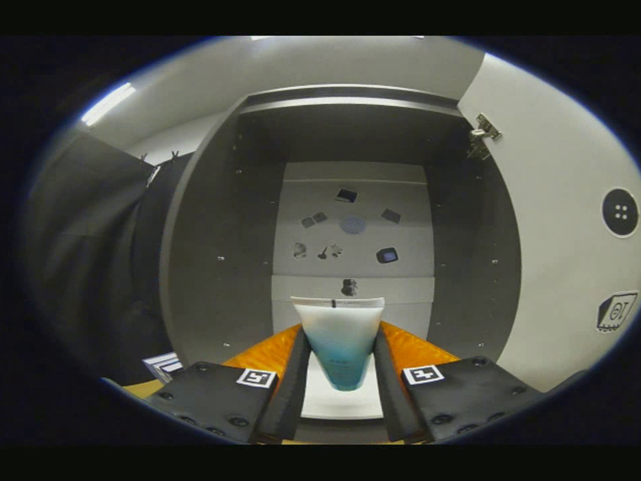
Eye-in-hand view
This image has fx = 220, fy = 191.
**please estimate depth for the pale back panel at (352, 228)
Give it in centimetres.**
52.3 centimetres

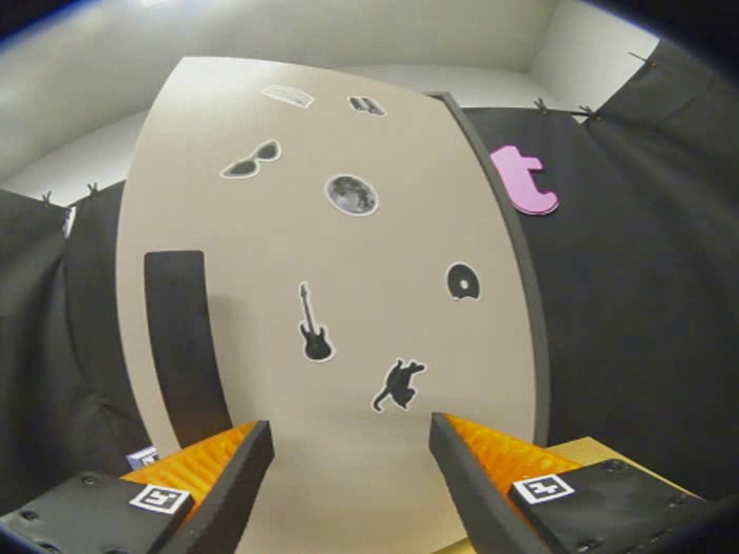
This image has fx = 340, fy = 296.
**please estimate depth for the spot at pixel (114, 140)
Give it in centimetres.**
215.5 centimetres

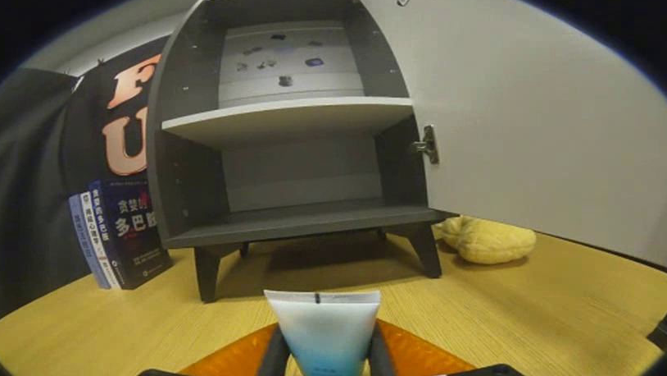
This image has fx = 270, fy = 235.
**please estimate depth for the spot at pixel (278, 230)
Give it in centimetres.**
28.7 centimetres

